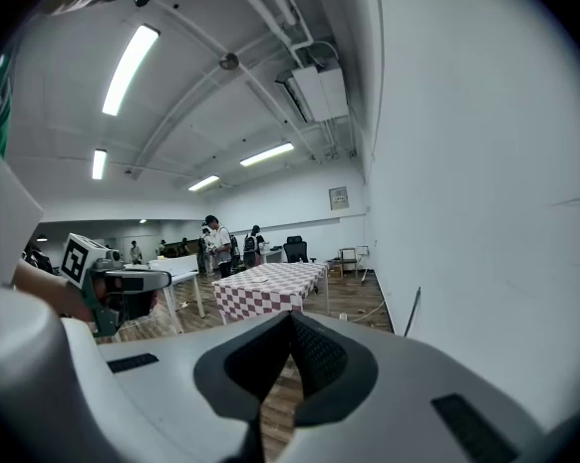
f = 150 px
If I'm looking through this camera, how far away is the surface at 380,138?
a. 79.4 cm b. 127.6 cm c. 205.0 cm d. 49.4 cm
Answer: b
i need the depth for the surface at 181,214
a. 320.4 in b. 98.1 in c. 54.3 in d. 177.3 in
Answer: d
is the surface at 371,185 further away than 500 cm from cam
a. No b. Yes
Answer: a
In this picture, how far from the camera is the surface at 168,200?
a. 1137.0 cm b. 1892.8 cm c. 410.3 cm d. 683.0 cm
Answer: c
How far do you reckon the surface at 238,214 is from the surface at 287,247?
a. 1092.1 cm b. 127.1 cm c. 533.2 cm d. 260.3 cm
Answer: d
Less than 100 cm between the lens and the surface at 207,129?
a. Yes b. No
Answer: b
